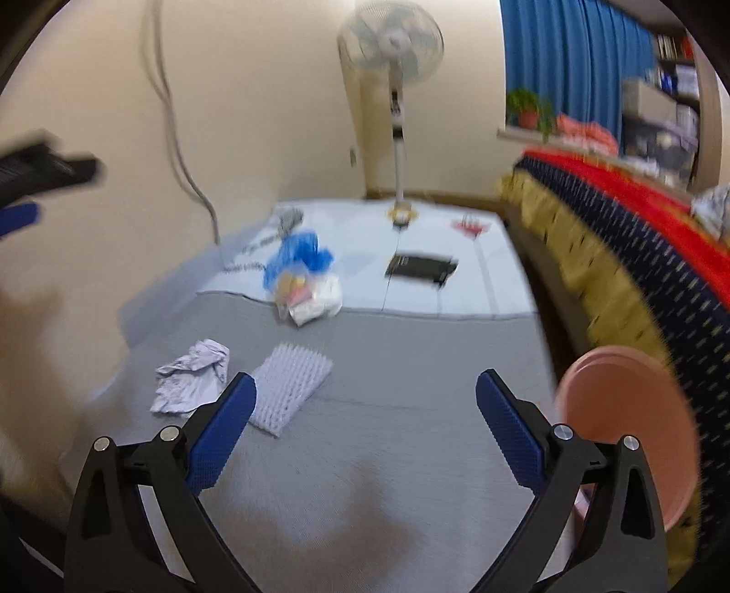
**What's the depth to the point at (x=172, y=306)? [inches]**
About 13.0 in

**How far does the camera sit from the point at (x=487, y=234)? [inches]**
About 18.1 in

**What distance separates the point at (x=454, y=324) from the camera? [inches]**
About 11.7 in

